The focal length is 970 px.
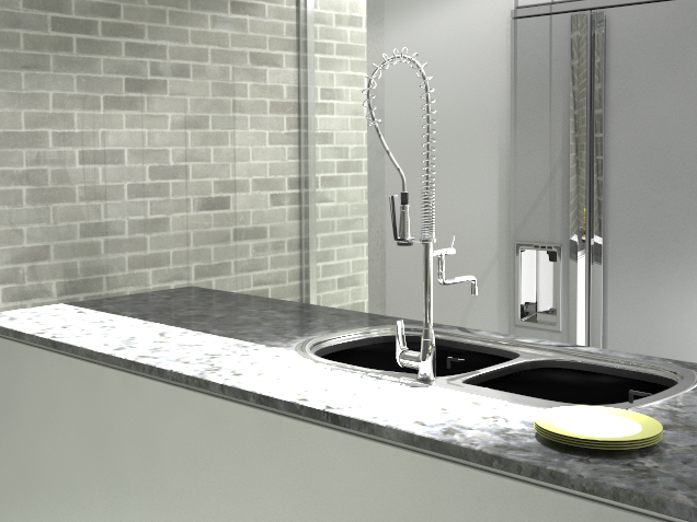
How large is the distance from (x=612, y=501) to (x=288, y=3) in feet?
14.2

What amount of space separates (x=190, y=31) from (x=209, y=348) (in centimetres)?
280

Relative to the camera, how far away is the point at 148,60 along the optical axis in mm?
4741

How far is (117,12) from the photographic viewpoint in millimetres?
4587

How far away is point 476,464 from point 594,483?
228 mm

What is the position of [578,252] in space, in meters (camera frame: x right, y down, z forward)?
(0.84, -0.03, 3.60)

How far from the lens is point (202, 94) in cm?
500

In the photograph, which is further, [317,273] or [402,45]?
[317,273]

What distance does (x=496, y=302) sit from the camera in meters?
3.94

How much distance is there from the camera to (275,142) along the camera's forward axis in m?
5.41

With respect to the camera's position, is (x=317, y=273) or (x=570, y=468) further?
(x=317, y=273)

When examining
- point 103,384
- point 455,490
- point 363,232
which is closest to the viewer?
point 455,490

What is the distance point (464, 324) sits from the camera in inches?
160

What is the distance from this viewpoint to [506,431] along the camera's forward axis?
5.92 feet

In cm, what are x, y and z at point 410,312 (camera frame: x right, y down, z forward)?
(27, 22, 426)

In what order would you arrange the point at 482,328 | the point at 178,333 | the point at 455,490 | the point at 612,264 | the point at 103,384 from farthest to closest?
1. the point at 482,328
2. the point at 612,264
3. the point at 178,333
4. the point at 103,384
5. the point at 455,490

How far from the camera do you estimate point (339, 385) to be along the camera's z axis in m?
2.14

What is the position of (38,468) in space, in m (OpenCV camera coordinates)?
(-0.88, 0.59, 2.76)

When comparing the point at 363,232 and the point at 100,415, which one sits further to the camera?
the point at 363,232

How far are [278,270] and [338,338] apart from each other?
285 centimetres

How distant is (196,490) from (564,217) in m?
1.94

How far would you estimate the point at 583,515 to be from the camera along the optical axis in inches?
62.0

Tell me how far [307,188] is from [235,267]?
65cm
